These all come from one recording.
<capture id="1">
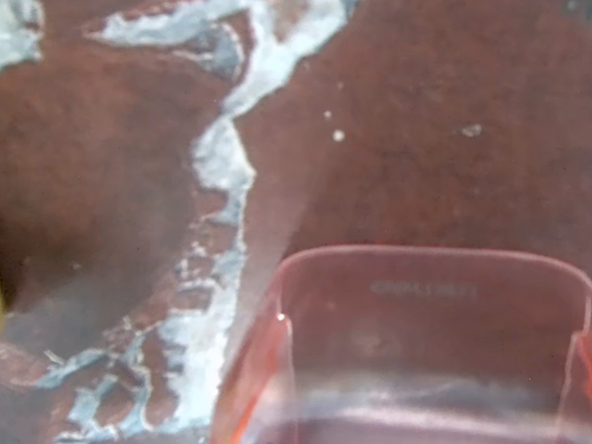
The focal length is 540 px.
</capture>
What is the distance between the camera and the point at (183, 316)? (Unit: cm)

10.5 cm

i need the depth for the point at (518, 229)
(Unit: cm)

8.1 cm

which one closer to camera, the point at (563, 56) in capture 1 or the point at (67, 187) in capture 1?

The point at (563, 56) in capture 1

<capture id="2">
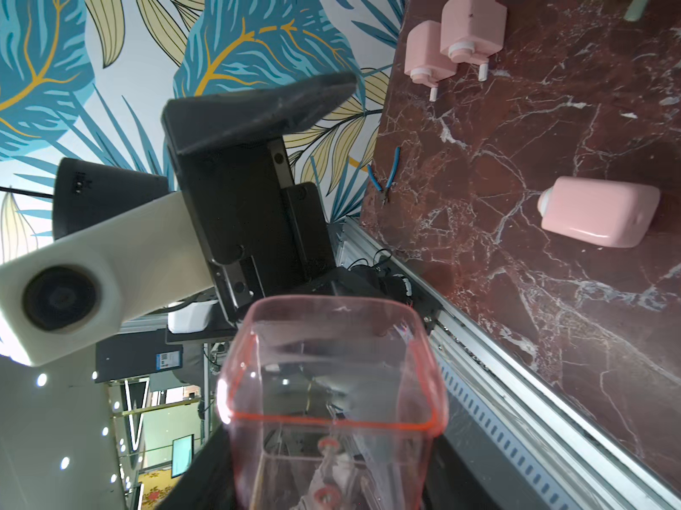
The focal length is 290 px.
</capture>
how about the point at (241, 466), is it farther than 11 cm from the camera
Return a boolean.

False

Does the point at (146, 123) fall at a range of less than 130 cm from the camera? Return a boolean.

True

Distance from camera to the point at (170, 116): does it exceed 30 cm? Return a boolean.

False

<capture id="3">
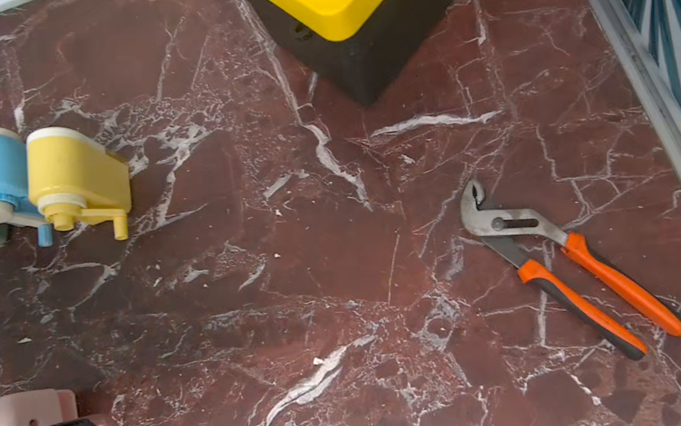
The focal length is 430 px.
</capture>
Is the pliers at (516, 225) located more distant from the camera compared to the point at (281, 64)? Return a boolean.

False

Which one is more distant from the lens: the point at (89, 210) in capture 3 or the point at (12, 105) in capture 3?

The point at (12, 105) in capture 3

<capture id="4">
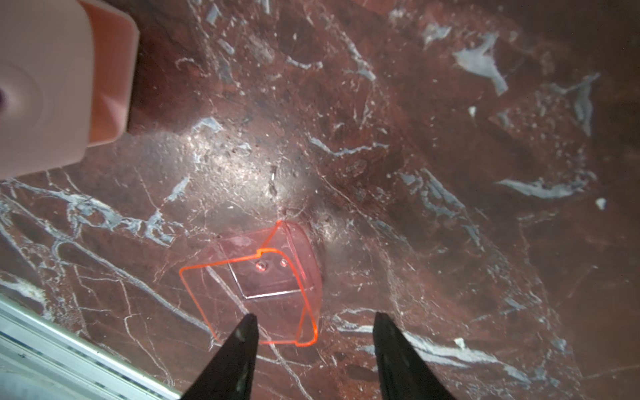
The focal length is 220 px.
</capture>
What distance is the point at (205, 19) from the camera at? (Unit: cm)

9.7 cm

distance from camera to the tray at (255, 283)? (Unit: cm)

14.6 cm

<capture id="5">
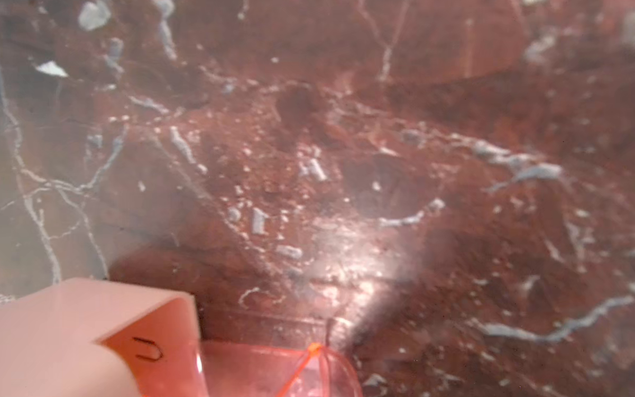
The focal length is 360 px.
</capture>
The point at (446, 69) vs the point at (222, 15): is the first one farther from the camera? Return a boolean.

False

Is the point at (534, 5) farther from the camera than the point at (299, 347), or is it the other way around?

The point at (299, 347)

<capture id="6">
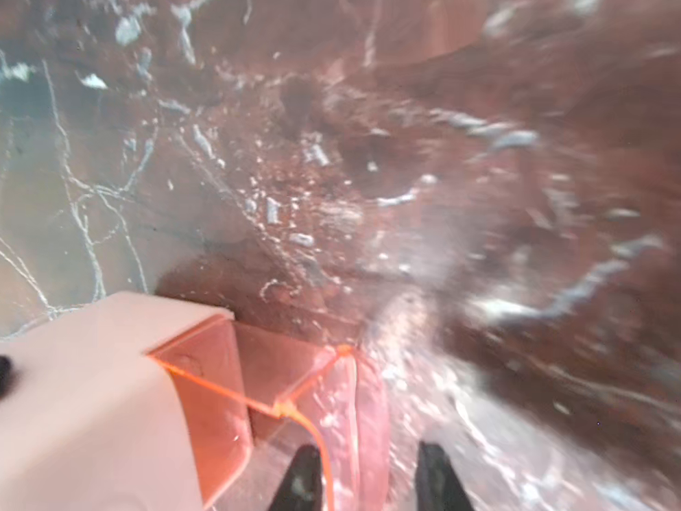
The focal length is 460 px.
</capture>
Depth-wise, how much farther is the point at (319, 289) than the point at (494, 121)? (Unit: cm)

4.0 cm

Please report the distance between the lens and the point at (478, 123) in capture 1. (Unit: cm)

7.7 cm

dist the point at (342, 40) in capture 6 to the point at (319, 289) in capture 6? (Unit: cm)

6.2 cm

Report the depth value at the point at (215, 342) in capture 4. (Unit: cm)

17.1 cm

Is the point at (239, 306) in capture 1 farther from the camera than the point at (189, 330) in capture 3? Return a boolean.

False

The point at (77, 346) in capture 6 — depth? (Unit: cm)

13.5 cm

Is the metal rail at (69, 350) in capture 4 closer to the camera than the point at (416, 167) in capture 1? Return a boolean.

False

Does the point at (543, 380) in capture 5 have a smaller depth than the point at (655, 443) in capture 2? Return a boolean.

True

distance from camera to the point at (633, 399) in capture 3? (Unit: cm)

31.6 cm

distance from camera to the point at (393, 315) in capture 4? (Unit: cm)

14.2 cm

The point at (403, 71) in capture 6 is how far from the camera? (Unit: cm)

9.9 cm

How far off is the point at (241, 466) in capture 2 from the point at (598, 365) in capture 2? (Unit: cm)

42.3 cm

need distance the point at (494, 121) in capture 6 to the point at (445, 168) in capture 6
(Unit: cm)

1.4 cm

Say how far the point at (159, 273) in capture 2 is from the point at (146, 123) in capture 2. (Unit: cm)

60.0 cm

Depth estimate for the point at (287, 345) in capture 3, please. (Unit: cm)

40.0 cm

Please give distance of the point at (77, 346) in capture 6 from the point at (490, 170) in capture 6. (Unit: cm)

11.8 cm

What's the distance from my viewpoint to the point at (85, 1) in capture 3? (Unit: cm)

58.4 cm

